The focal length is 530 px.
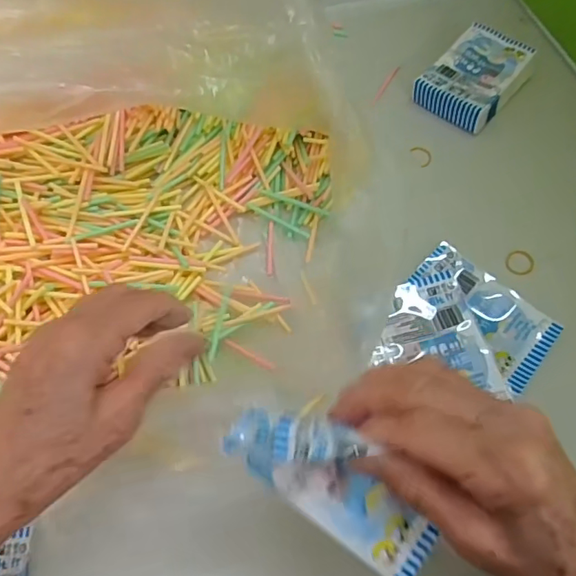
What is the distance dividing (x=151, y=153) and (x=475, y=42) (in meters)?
0.316

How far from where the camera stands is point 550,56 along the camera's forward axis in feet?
1.725

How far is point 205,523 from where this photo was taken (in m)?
0.322

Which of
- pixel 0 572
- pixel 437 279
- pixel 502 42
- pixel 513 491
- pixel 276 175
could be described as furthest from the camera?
pixel 502 42

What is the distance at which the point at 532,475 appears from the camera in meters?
0.196

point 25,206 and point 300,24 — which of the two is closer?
point 300,24

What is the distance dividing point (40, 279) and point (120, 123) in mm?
143

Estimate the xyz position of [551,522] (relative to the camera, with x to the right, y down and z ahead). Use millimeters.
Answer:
(99, 88, 200)

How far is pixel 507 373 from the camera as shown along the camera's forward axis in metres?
0.369

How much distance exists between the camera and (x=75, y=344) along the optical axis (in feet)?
0.774

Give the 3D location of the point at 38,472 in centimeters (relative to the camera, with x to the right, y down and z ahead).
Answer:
(-10.1, 7.4, 21.6)

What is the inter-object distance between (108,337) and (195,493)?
133 millimetres

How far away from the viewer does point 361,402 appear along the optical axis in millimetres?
247

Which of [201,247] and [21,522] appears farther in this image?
[201,247]

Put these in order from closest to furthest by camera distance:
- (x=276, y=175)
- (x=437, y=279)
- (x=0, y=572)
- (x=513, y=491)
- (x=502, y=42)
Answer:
(x=513, y=491) → (x=0, y=572) → (x=437, y=279) → (x=276, y=175) → (x=502, y=42)

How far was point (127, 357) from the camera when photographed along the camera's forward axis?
0.823ft

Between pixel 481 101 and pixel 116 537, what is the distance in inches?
17.15

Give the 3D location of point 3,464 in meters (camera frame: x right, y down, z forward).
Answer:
(-0.113, 0.070, 0.213)

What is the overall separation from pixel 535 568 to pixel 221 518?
0.182 m

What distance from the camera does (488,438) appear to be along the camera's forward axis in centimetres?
20.6

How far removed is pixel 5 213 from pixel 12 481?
0.241 m

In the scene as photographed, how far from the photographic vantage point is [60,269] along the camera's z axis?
1.247ft
